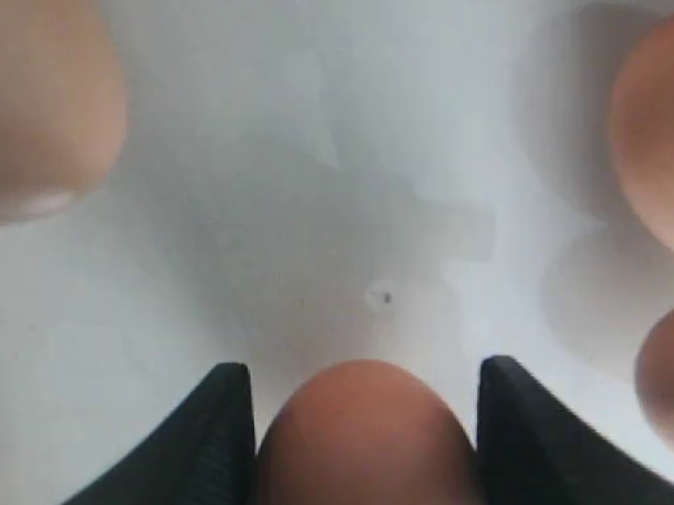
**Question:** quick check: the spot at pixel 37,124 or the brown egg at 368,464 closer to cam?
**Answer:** The spot at pixel 37,124.

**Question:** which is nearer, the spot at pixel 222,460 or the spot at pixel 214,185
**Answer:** The spot at pixel 222,460.

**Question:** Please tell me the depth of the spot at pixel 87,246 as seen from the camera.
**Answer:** 12.0 centimeters.

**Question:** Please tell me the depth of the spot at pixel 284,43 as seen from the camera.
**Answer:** 11.3 centimeters.

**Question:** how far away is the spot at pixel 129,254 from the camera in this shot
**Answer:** 12.2 centimeters.

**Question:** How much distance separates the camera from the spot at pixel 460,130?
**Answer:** 12.4 centimeters.

